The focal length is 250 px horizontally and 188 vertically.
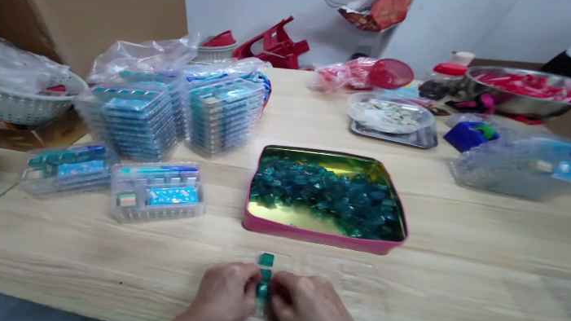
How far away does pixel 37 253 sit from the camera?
29.7 cm

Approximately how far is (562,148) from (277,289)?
595 mm

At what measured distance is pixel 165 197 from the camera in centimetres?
37.3

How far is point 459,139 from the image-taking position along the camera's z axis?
31.67 inches

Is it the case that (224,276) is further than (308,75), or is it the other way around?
(308,75)

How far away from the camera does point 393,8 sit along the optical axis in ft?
5.18

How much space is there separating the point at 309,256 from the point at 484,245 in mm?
314

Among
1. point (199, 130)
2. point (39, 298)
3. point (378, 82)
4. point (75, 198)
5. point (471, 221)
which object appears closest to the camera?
point (39, 298)

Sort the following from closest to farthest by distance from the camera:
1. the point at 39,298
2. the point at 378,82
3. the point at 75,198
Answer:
the point at 39,298 < the point at 75,198 < the point at 378,82

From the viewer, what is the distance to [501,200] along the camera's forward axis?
0.65 meters

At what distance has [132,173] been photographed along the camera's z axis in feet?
1.22

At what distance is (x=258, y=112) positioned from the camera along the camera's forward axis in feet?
1.87

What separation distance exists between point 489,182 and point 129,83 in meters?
0.78

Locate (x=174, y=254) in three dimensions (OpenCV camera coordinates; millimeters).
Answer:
(-167, 191, 355)

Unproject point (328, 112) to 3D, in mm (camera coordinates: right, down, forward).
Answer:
(123, -199, 873)

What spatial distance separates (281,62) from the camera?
168.0cm

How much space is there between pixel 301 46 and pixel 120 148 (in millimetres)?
1841

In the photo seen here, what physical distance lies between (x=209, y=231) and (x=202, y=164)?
21.4 cm

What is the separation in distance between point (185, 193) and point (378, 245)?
1.019 feet

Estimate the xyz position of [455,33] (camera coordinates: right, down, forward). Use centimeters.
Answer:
(83.1, -86.3, 160.3)

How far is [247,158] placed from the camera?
23.30 inches

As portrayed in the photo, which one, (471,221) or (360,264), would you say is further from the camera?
(471,221)
